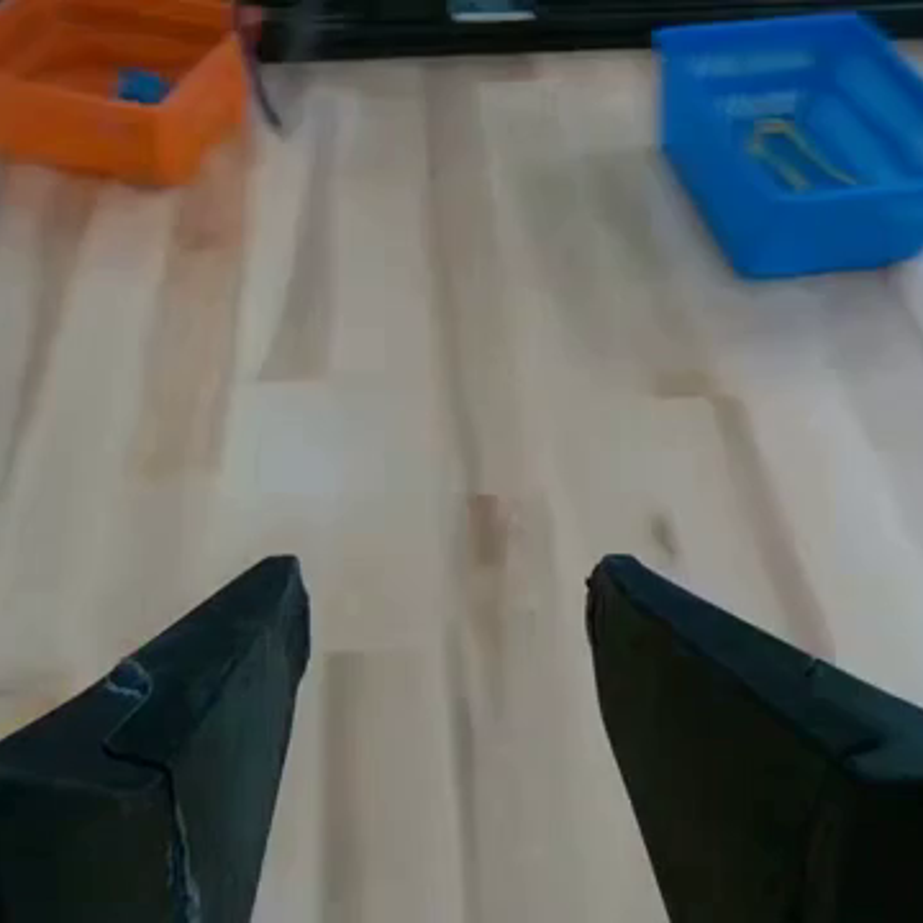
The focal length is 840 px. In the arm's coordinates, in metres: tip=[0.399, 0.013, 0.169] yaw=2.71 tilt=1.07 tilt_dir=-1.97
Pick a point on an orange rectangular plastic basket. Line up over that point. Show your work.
Orange rectangular plastic basket: pixel (21, 88)
Spot straight below the gripper: (447, 908)
Gap right in the image: about -0.203 m
Gap up in the image: about 0.366 m
Image right, in the arm's axes = (cos(yaw), sin(yaw)) = (cos(2.71), sin(2.71)) = (-0.908, 0.418)
Image up, in the arm's axes = (-sin(yaw), cos(yaw)) = (-0.418, -0.908)
Move = gap right * image right + gap up * image up = -0.203 * (-0.908, 0.418) + 0.366 * (-0.418, -0.908) = (0.031, -0.417) m
New position = tip + move = (0.399, 0.013) + (0.031, -0.417) = (0.430, -0.404) m
Distance to move = sqrt(0.031^2 + (-0.417)^2) = 0.418 m
Already lined up (within 0.02 m)? 0.418 >= 0.02, so no
